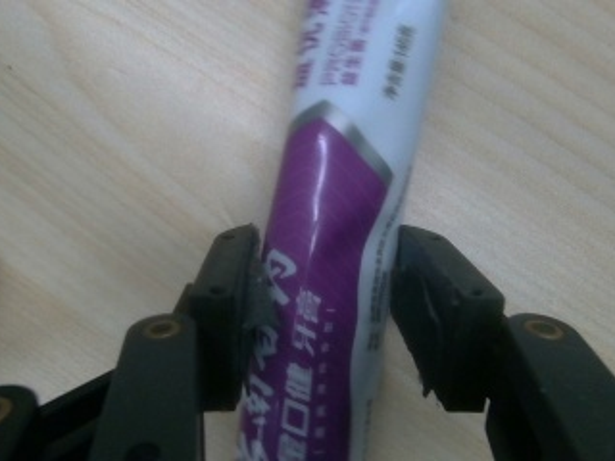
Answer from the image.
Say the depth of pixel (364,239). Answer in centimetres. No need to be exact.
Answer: 8 cm
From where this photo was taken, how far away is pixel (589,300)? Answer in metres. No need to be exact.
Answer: 0.12 m
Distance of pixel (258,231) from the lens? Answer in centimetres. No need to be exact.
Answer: 12 cm
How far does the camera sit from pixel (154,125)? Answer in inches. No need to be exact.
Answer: 5 in
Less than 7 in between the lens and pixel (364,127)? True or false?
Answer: true
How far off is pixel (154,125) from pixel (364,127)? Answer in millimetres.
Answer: 71 mm
